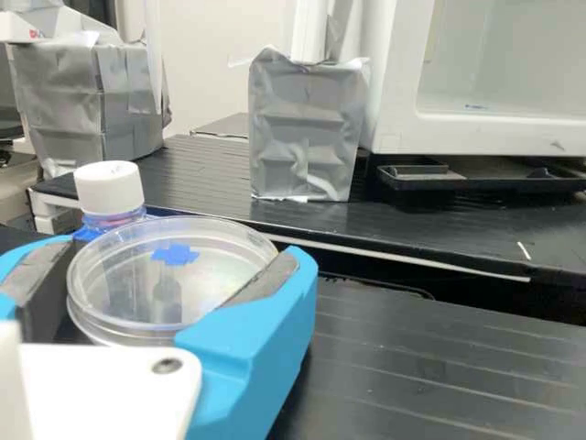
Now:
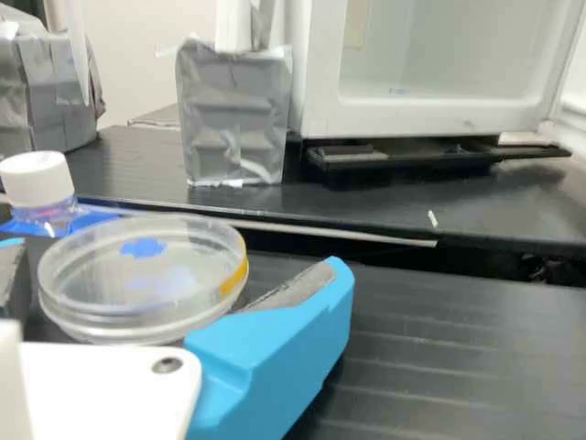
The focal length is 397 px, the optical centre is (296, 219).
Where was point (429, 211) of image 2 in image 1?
[518, 242]
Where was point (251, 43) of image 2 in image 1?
[324, 54]
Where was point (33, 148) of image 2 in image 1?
[103, 154]
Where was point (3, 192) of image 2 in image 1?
[76, 199]
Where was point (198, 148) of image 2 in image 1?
[264, 162]
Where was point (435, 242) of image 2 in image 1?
[528, 279]
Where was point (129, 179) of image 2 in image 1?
[193, 189]
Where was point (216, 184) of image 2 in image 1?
[280, 199]
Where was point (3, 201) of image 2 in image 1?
[75, 207]
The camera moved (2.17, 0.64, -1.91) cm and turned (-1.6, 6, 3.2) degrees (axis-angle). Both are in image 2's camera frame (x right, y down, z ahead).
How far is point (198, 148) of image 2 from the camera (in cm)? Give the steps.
Match in image 1: (264, 162)
Lens distortion: small
Corrected for the turn = (264, 162) rotated by (1.6, -6, -3.2) degrees = (218, 153)
Disparity in x = 218 - 198 = 20 px
Pixels from centre = 218 - 296 = -78 px
Depth = (focal length × move right - pixels from centre × move ahead) / disparity = (397 × 2.17 - (-78) × (-1.91)) / 20 = (861.49 - 148.98) / 20 = 712.51 / 20 = 35.6 cm
